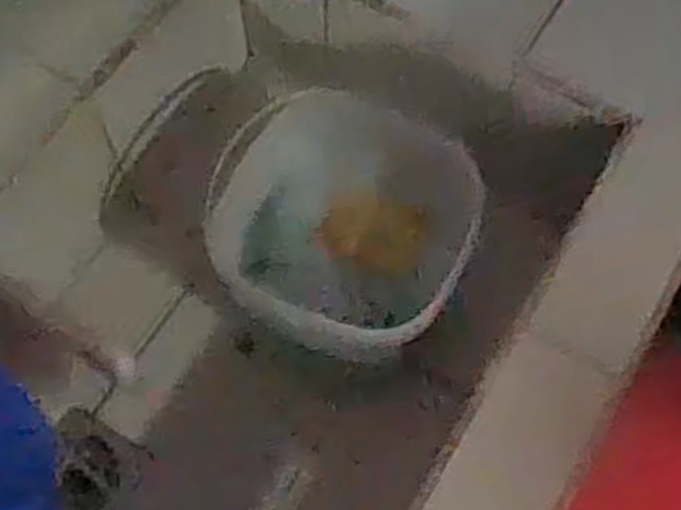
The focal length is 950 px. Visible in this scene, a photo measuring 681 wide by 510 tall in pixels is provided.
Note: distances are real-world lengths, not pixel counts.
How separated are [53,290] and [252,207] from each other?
209 mm

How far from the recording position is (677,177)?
0.75 meters

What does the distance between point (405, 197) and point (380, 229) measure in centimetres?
3.7

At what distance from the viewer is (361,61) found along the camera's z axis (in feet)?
2.86

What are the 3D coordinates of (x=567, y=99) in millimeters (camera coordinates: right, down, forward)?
(189, -130, 794)

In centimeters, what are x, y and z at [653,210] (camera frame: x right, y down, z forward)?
(24.8, -3.6, 76.3)

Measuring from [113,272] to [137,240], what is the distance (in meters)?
0.04

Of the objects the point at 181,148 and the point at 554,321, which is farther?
the point at 181,148

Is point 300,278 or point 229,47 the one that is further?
point 229,47

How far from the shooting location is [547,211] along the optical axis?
2.639ft

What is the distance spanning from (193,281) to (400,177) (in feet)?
0.84

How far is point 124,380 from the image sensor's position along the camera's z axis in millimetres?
886

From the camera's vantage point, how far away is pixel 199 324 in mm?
955

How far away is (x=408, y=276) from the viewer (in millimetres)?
857

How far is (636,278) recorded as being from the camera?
77.0cm

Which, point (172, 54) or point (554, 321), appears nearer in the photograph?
point (554, 321)

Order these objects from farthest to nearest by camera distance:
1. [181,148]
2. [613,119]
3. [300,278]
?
1. [181,148]
2. [300,278]
3. [613,119]

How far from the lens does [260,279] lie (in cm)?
88.5

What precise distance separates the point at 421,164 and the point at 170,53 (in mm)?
283

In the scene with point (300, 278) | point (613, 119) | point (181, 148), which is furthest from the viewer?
point (181, 148)

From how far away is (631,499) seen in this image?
1.02 meters

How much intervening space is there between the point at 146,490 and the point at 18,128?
0.34 meters

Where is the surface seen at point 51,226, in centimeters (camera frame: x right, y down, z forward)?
(-27.6, -2.7, 89.7)
